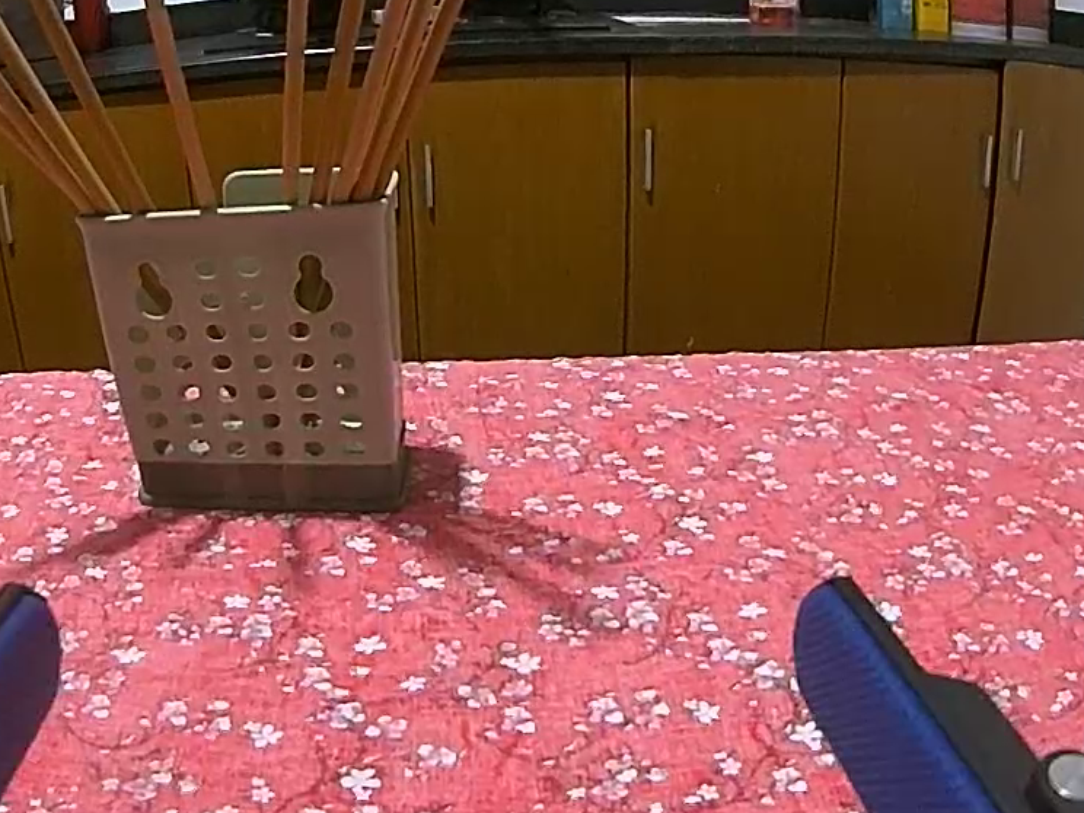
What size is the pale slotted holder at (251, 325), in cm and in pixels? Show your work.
Real span ~ 15.5 cm
Edge pixels: (236, 174), (250, 510)
Apparent span = sqrt((250 - 236)**2 + (510 - 174)**2) = 336 px
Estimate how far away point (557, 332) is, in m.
1.61
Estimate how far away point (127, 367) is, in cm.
38.3
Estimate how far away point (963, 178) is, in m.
1.53
